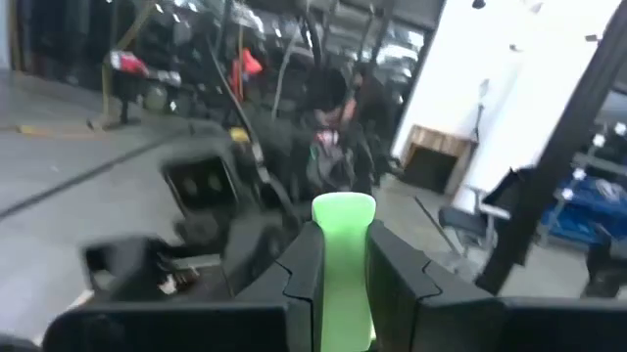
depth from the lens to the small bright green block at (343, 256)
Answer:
9.4 cm
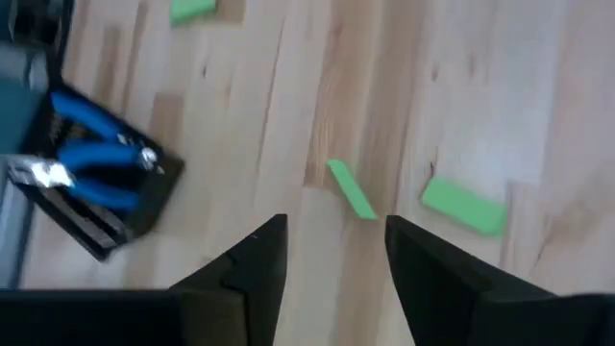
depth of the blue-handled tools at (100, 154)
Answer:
27.6 cm
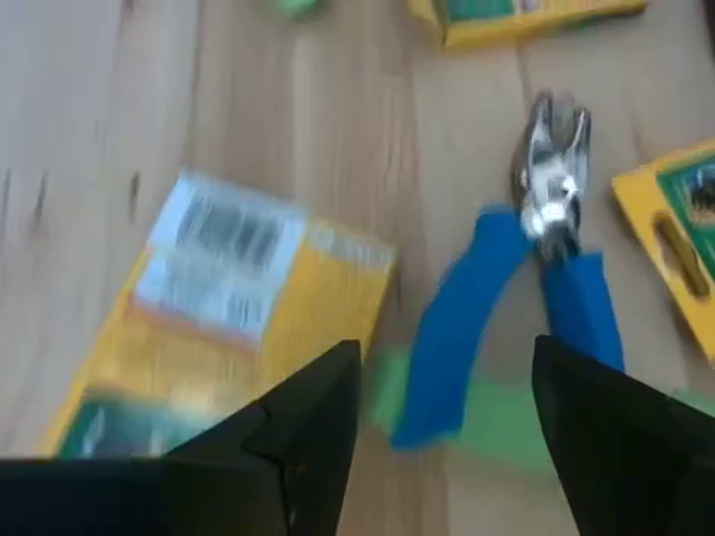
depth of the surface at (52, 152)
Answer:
16.5 cm
